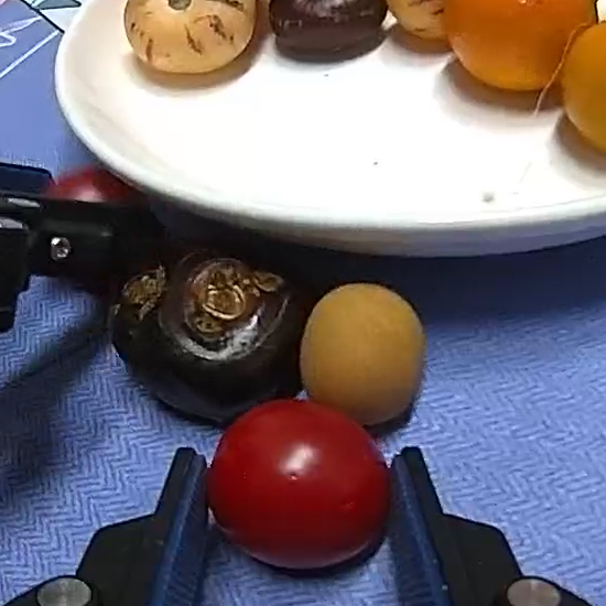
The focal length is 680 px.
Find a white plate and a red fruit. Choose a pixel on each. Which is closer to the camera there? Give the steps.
White plate: pixel (380, 151), depth ≈ 19.1 cm
Red fruit: pixel (294, 479), depth ≈ 10.8 cm
Comparison: 10.8 < 19.1
Answer: red fruit
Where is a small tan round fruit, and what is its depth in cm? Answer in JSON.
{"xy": [191, 11], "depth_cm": 21.1}
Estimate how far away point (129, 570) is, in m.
0.088
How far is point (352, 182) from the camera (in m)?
0.183
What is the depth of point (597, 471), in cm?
12.6
